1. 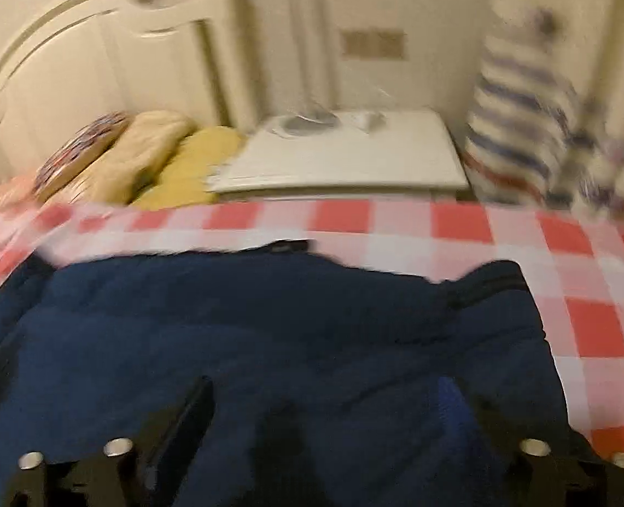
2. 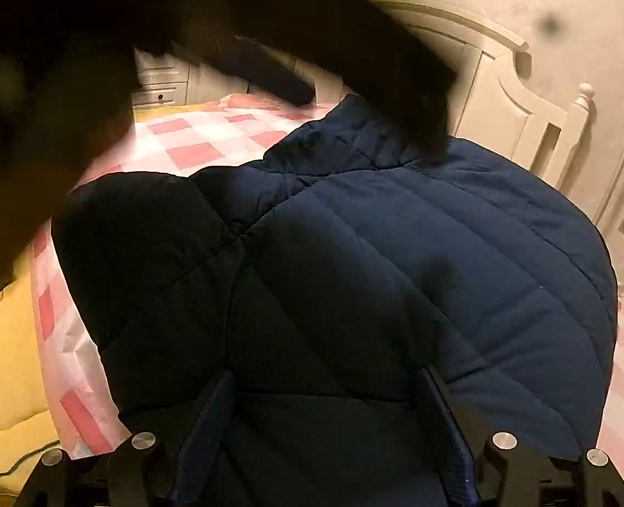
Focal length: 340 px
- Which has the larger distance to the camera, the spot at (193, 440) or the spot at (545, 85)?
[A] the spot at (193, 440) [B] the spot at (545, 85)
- B
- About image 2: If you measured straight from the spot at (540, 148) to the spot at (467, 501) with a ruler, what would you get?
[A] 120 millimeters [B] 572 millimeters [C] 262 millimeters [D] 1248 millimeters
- D
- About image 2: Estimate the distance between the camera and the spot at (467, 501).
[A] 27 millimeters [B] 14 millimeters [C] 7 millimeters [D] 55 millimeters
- D
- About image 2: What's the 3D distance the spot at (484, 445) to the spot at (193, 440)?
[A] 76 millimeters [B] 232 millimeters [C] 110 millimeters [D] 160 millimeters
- A
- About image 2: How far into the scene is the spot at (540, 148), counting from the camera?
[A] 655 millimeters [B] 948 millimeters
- B
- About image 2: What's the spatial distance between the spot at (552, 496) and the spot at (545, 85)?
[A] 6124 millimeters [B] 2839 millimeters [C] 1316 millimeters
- C
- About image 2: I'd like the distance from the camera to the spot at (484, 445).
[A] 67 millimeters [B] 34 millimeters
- A
